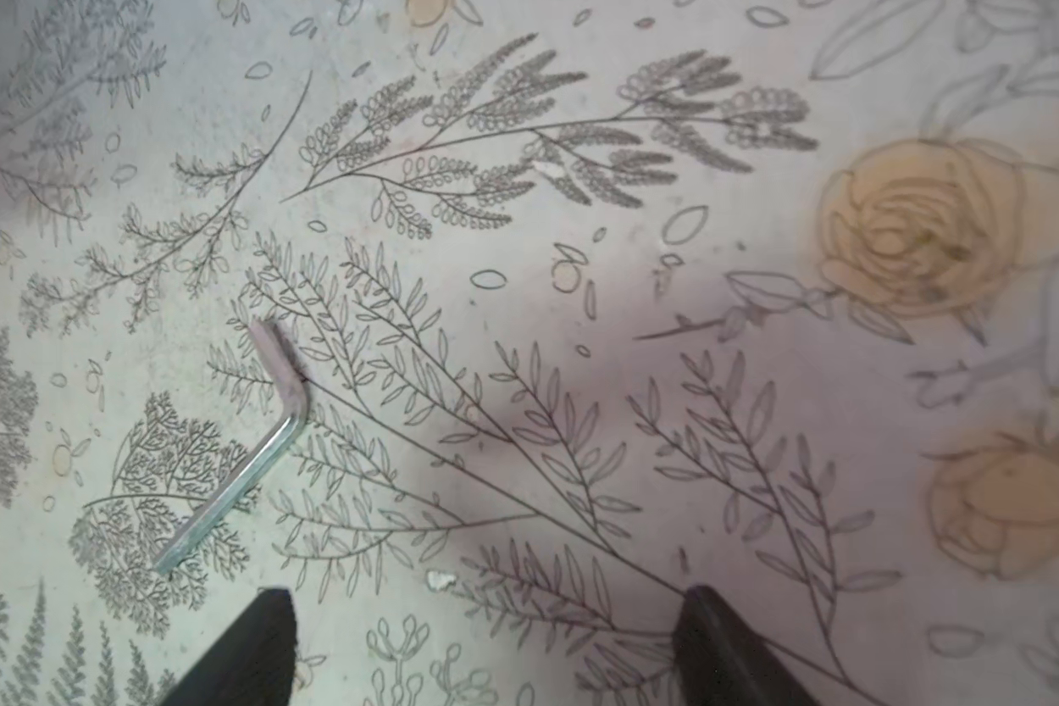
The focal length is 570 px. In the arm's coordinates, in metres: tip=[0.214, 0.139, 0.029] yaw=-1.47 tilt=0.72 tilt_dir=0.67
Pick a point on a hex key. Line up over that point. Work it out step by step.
Hex key: at (290, 386)
Where the gripper would land: (524, 584)
Offset right in the picture ≈ -0.057 m
Offset up in the picture ≈ 0.035 m
Picture right, in the arm's axes = (cos(yaw), sin(yaw)) = (cos(-1.47), sin(-1.47)) = (0.101, -0.995)
Picture up, in the arm's axes = (-sin(yaw), cos(yaw)) = (0.995, 0.101)
Move = offset right × picture right + offset up × picture up = -0.057 × (0.101, -0.995) + 0.035 × (0.995, 0.101) = (0.029, 0.060) m
New position = tip + move = (0.214, 0.139) + (0.029, 0.060) = (0.243, 0.199) m
Length of the move = √(0.029² + 0.060²) = 0.067 m
Lined up already (within 0.02 m)? 0.067 ≥ 0.02, so no
